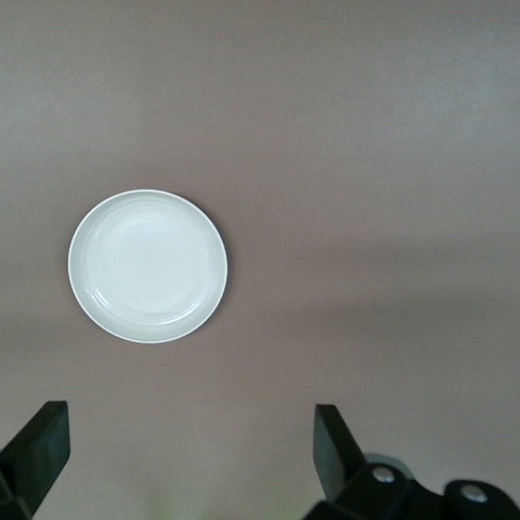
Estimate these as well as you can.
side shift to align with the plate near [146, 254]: 8.3 cm to the left
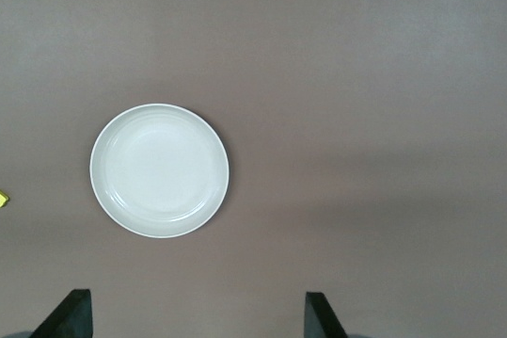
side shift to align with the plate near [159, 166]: 8.3 cm to the left
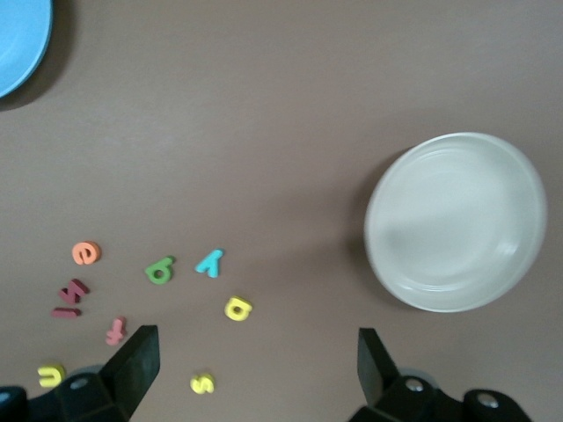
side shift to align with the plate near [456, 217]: 20.9 cm to the right
